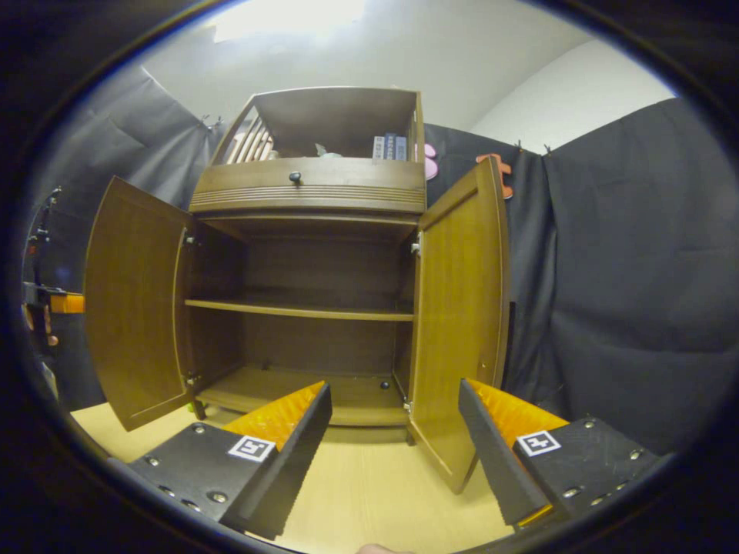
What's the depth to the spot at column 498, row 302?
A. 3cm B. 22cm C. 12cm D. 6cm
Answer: B. 22cm
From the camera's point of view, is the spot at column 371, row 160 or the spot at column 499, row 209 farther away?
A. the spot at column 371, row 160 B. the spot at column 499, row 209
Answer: A. the spot at column 371, row 160
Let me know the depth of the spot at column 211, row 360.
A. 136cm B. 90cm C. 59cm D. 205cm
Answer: C. 59cm
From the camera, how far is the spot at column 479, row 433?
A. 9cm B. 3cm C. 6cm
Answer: A. 9cm
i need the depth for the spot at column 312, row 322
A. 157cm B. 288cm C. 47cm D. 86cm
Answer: D. 86cm
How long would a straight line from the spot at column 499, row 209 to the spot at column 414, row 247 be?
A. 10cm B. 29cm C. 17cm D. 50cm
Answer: B. 29cm
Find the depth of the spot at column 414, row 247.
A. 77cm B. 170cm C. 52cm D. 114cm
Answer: C. 52cm
